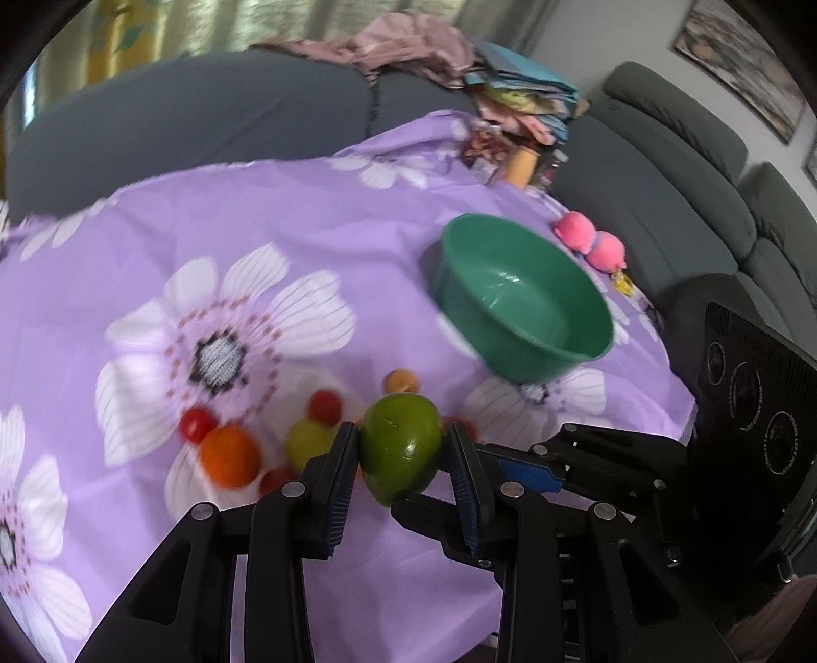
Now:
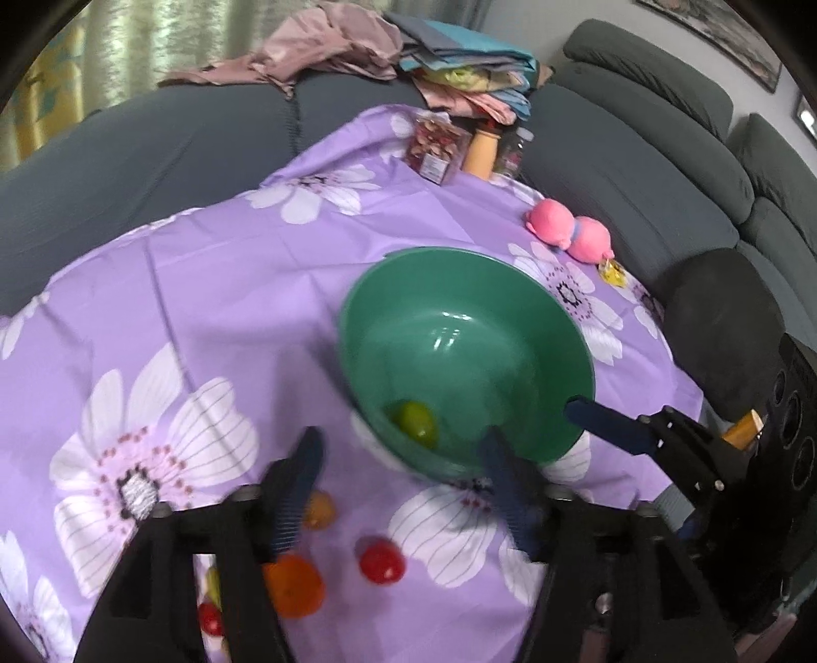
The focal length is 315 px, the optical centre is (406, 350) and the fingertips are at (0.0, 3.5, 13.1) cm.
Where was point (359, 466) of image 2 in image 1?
[442, 355]
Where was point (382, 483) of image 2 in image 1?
[461, 369]
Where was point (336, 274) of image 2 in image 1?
[413, 226]
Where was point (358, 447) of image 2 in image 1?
[441, 340]
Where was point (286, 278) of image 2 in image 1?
[374, 220]
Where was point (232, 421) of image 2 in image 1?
[334, 305]
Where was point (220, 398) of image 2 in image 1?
[327, 285]
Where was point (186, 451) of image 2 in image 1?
[284, 322]
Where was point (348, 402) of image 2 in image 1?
[435, 307]
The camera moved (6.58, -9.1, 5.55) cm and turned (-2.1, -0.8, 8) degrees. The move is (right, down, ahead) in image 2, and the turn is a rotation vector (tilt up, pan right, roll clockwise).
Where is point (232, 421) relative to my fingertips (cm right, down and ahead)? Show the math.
In image 1: (334, 305)
Lens distortion: too large to triangulate
Depth ≈ 20.1 cm
Right of the camera ≈ -12.8 cm
Down from the camera ≈ 5.2 cm
Offset = (right, down, depth) − fingertips = (-12.8, 5.2, 20.1) − (0.0, 3.5, 13.1) = (-12.8, 1.7, 7.0) cm
If I closed now, would that point be between the fingertips? no
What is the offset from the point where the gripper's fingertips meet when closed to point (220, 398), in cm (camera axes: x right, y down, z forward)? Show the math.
In image 1: (327, 285)
Lens distortion: too large to triangulate
Depth ≈ 20.3 cm
Right of the camera ≈ -13.8 cm
Down from the camera ≈ 3.6 cm
Offset = (right, down, depth) − fingertips = (-13.8, 3.6, 20.3) − (0.0, 3.5, 13.1) = (-13.8, 0.1, 7.2) cm
If I closed now, would that point be between the fingertips? no
